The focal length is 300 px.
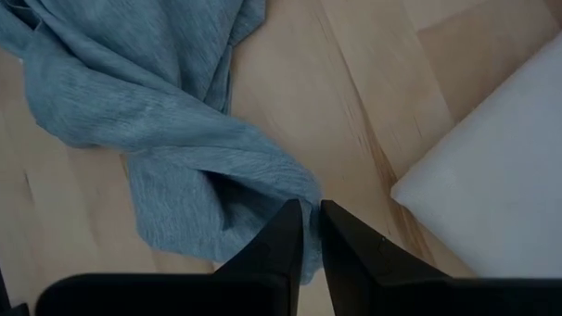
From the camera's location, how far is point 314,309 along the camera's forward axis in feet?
0.66

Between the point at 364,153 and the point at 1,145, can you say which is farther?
the point at 1,145

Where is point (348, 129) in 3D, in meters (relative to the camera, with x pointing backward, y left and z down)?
(-0.196, -0.044, -0.019)

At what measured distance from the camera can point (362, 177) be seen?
194 millimetres

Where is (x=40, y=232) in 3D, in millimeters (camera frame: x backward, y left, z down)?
(-251, 202, 62)

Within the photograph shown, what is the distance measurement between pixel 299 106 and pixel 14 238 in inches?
10.54

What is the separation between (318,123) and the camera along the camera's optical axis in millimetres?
200

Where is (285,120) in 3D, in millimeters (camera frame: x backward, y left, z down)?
(-205, -3, -26)

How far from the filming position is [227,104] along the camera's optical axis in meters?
0.21

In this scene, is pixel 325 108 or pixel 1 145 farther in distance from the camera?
pixel 1 145

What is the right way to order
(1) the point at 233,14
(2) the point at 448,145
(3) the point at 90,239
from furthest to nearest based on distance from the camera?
(3) the point at 90,239, (1) the point at 233,14, (2) the point at 448,145

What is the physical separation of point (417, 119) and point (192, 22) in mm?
155

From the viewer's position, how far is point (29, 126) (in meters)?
0.25

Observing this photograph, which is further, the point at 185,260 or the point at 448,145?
the point at 185,260

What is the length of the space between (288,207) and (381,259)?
39 millimetres

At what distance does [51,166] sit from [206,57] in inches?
6.56

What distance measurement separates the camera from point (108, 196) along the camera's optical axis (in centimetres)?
23.7

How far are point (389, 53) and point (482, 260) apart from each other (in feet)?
0.42

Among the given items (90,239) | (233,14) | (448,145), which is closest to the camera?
(448,145)

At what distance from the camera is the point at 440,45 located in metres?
0.18

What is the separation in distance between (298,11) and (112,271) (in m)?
0.24

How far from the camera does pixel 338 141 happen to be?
0.20 m

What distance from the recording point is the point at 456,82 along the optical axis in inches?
7.14
